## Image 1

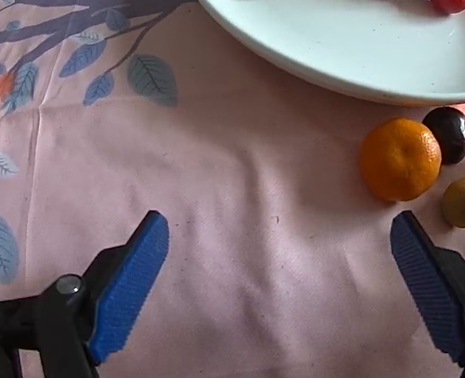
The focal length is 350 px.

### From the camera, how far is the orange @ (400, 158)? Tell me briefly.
The orange @ (400, 158) sits about 137mm away.

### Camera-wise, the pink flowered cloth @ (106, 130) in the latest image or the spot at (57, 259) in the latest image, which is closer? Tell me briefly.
The spot at (57, 259) in the latest image, I think.

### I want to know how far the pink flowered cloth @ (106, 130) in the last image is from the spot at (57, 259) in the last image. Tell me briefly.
My estimate is 72mm.

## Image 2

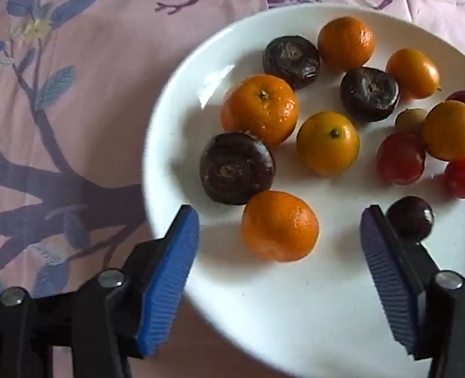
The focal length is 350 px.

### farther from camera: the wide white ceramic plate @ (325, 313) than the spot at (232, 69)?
No

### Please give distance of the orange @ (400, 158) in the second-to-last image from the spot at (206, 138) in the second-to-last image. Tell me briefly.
Close to 92mm.

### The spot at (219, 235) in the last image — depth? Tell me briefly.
It's roughly 188mm from the lens.

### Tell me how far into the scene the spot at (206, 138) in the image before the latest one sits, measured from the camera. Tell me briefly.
Looks like 174mm.

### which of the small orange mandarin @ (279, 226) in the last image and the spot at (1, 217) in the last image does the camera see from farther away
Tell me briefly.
I'd go with the spot at (1, 217) in the last image.

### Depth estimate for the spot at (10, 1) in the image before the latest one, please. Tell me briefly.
About 234mm from the camera.

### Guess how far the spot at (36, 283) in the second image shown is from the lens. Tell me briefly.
The depth is 184mm.

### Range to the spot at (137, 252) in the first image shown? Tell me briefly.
Roughly 103mm from the viewpoint.

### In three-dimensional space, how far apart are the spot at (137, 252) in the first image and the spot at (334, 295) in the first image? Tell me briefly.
I get 85mm.

